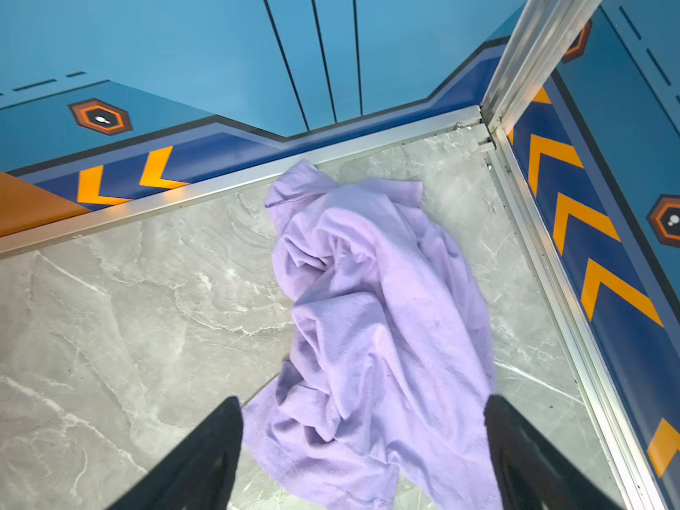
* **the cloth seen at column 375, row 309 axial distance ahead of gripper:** 158 mm
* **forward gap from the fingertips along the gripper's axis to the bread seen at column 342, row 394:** Not in frame
